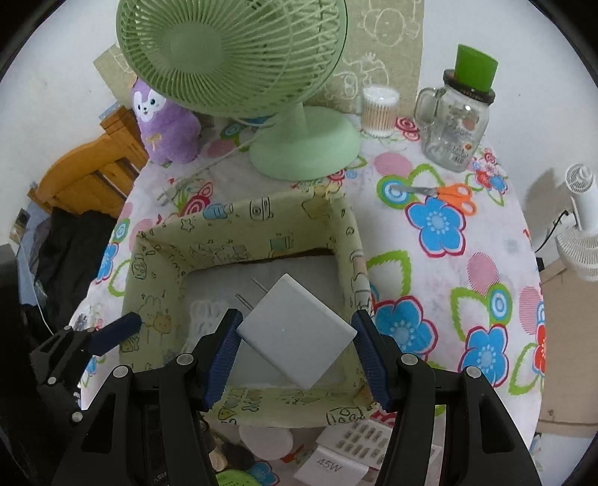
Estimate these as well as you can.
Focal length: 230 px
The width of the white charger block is 0.044 meters.
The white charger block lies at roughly 0.100 meters from the camera.
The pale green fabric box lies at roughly 0.190 meters from the camera.
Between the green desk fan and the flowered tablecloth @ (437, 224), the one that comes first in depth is the green desk fan.
